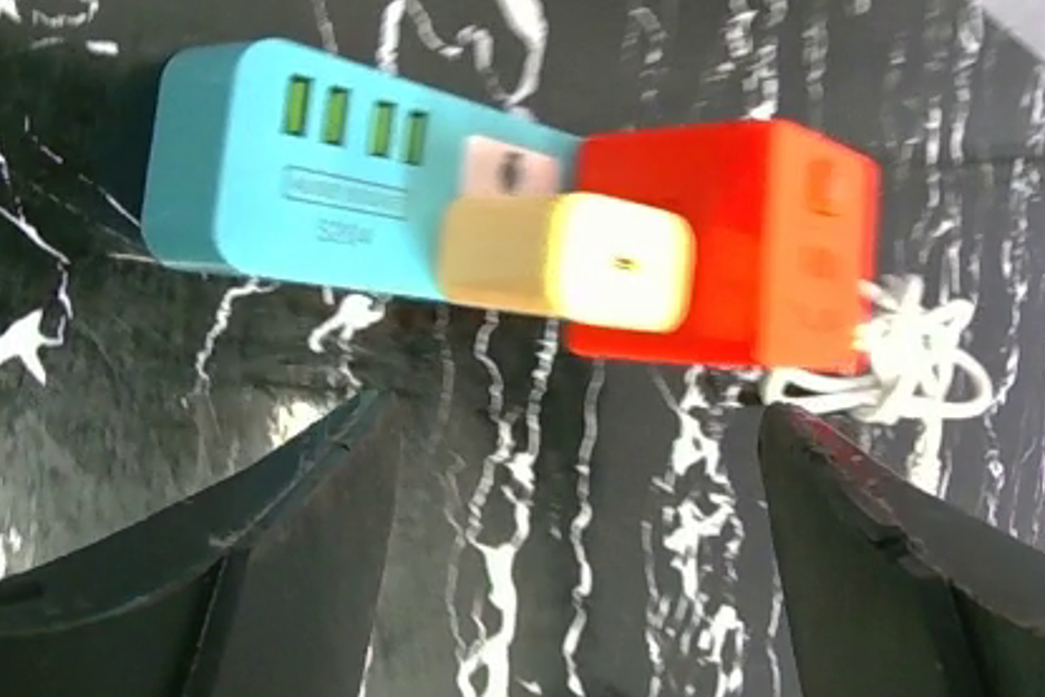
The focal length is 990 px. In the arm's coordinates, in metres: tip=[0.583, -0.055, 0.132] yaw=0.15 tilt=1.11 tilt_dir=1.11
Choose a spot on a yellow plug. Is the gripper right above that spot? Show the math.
Yellow plug: pixel (580, 257)
Where the gripper would land: (201, 359)
Error right in the picture ~ 0.043 m
Error up in the picture ~ 0.025 m
Picture right, in the arm's axes = (cos(yaw), sin(yaw)) = (cos(0.15), sin(0.15)) = (0.989, 0.149)
Picture up, in the arm's axes = (-sin(yaw), cos(yaw)) = (-0.149, 0.989)
Move = error right * picture right + error up * picture up = 0.043 * (0.989, 0.149) + 0.025 * (-0.149, 0.989) = (0.039, 0.031) m
Goal = tip + move = (0.583, -0.055) + (0.039, 0.031) = (0.622, -0.024) m
Length of the move = sqrt(0.039**2 + 0.031**2) = 0.050 m
Lined up (within 0.02 m)? 0.050 >= 0.02, so no
